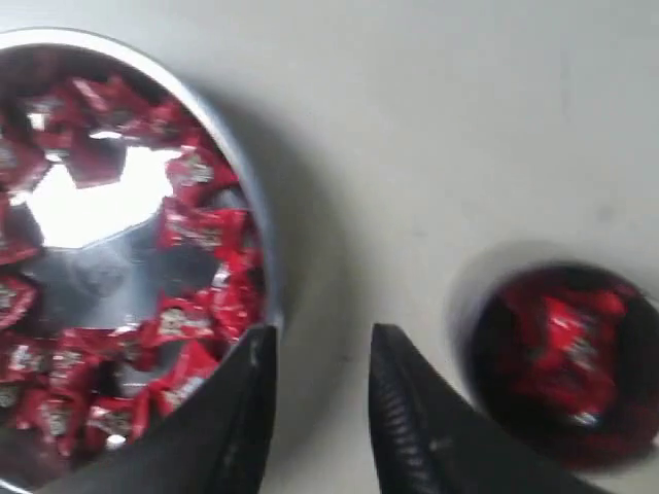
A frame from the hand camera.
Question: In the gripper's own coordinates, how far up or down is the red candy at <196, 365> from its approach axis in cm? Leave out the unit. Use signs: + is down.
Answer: 8.2

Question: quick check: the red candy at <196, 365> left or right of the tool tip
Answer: left

